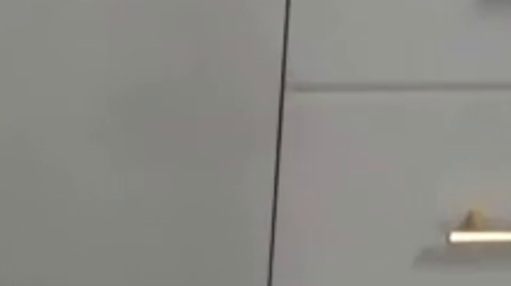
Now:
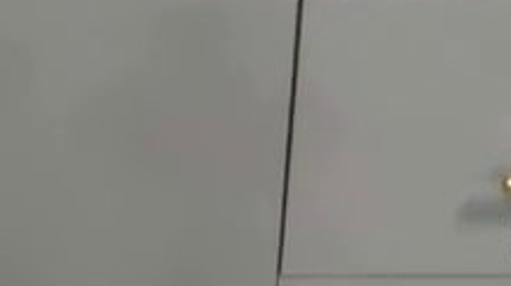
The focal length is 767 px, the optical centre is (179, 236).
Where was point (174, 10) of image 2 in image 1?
[182, 105]
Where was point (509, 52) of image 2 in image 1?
[450, 136]
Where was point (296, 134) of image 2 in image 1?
[281, 197]
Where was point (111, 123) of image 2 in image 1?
[130, 188]
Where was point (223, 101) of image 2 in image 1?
[221, 172]
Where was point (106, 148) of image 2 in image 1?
[126, 208]
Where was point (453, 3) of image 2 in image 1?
[403, 100]
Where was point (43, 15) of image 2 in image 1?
[78, 108]
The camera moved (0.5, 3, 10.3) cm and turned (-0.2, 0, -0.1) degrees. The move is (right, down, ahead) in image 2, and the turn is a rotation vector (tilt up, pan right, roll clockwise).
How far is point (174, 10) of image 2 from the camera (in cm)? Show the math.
In image 1: (182, 105)
Lens distortion: small
Corrected for the turn = (182, 105) rotated by (0.2, 0, 0.1) degrees = (182, 102)
Parallax in y = 102 - 10 = 92 px
Pixels from centre = 102 - 236 = -134 px
Depth = (focal length · move down - pixels from centre · move ahead) / parallax = (767 · 3 - (-134) · 10.3) / 92 = (2301 - (-1380.2)) / 92 = 3681.2 / 92 = 40.0 cm
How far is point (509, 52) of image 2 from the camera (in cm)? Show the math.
In image 1: (450, 136)
Lens distortion: small
Corrected for the turn = (450, 136) rotated by (0.2, 0, 0.1) degrees = (450, 134)
Parallax in y = 134 - 52 = 82 px
Pixels from centre = 134 - 236 = -102 px
Depth = (focal length · move down - pixels from centre · move ahead) / parallax = (767 · 3 - (-102) · 10.3) / 82 = (2301 - (-1050.6)) / 82 = 3351.6 / 82 = 40.9 cm
